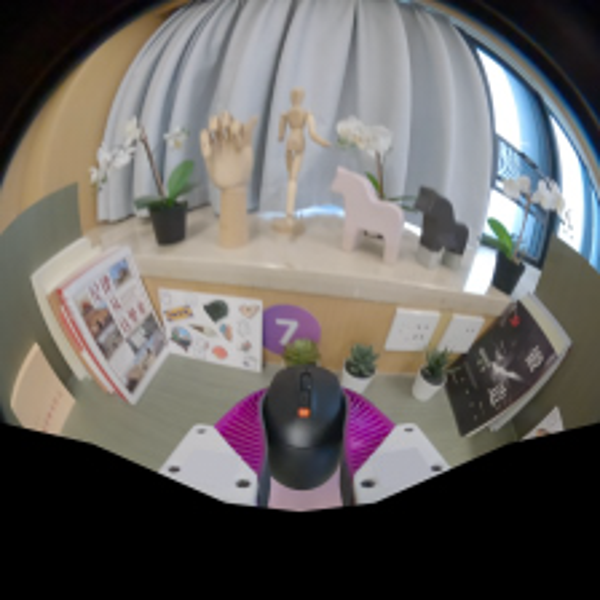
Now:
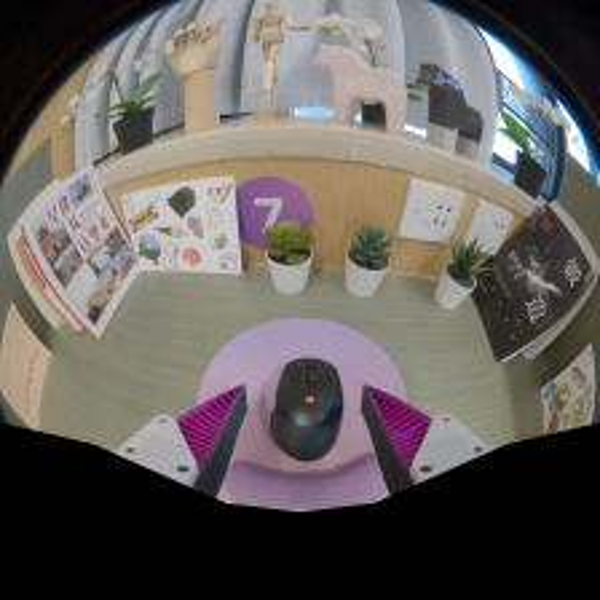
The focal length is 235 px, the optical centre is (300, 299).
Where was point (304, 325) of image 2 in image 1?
hidden
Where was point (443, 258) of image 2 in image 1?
[420, 361]
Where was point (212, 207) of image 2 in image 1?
[242, 320]
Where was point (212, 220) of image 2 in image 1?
[241, 330]
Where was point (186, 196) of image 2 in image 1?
[220, 308]
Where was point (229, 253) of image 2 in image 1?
[251, 355]
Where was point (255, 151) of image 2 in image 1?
[281, 285]
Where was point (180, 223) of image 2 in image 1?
[213, 326]
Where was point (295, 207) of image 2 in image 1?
[307, 329]
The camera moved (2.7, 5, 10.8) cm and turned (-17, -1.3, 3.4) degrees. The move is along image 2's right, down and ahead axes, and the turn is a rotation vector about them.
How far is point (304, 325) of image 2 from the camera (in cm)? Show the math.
Same point in image 1: hidden, so can't triangulate
Estimated depth ≈ 29.5 cm
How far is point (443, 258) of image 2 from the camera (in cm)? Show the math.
Same point in image 1: (420, 361)
Lens distortion: too large to triangulate
Estimated depth ≈ 33.0 cm
